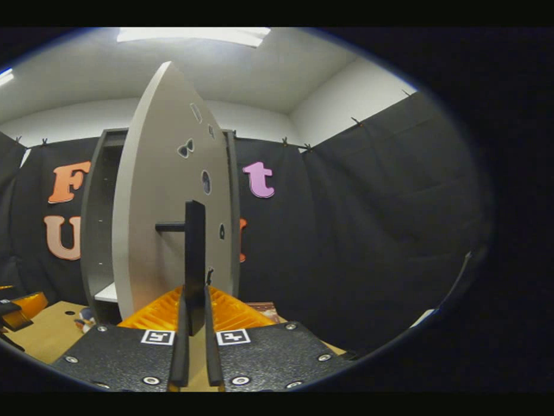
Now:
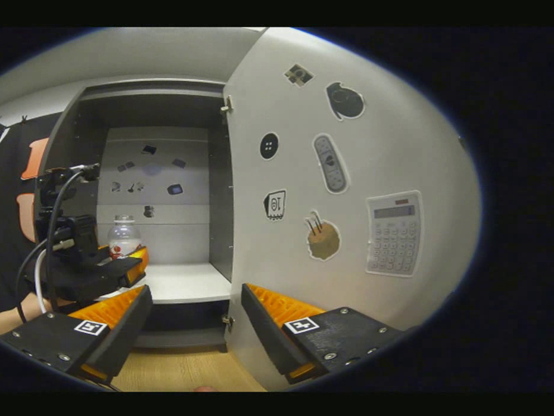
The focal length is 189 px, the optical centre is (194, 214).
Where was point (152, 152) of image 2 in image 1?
hidden
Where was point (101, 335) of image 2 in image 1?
on the gripper
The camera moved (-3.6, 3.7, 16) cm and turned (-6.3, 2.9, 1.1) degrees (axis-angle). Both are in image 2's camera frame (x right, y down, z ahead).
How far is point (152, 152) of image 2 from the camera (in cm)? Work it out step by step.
Match in image 1: hidden, so can't triangulate
Estimated depth ≈ 63.7 cm
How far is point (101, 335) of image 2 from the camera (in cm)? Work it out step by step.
Match in image 1: it moves with the camera, so can't triangulate
Estimated depth ≈ 6.5 cm
